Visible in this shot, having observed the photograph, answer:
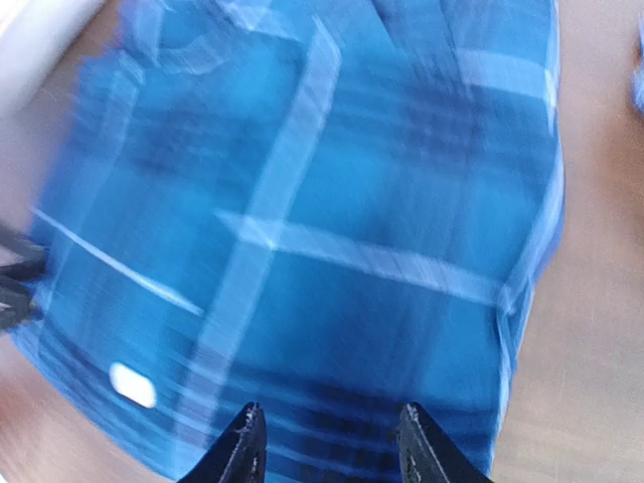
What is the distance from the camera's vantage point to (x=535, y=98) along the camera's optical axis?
0.393ft

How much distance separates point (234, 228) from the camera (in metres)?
0.136

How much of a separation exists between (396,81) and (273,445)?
155 millimetres

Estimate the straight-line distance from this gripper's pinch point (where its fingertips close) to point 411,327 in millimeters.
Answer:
44

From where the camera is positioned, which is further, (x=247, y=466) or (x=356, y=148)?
(x=356, y=148)

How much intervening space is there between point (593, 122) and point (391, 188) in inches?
4.40

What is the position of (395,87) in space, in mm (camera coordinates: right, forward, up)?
(28, 128, 62)

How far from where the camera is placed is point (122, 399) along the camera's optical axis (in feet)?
0.450

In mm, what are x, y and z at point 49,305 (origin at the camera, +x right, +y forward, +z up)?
(-164, 153, -39)

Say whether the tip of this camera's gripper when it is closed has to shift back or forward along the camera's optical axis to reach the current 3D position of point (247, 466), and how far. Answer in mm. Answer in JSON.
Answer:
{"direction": "back", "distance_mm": 21}

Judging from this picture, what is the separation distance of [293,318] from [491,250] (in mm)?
78

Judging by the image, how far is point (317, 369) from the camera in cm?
12.2

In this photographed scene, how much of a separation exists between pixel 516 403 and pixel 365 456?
0.067m

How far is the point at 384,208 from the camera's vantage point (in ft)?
0.408

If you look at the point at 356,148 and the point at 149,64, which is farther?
the point at 149,64

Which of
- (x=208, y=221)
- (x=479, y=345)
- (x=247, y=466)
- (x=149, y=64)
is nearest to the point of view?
(x=247, y=466)

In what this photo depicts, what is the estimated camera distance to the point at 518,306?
4.47 inches

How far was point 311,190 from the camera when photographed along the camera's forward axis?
0.130m

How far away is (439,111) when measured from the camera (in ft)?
0.409

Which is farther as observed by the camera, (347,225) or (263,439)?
(347,225)

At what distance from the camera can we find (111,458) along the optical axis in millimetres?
148

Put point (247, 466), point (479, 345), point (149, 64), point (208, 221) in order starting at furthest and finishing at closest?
point (149, 64), point (208, 221), point (479, 345), point (247, 466)

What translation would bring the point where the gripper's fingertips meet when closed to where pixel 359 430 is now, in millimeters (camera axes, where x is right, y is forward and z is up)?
(11, 22, -17)

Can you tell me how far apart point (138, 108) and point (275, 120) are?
91 mm

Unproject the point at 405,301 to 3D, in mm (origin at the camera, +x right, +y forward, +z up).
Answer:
(28, 117, -22)

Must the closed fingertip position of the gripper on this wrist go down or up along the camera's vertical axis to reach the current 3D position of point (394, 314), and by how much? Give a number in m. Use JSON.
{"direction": "up", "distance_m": 0.028}

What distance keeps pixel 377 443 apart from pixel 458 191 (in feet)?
0.324
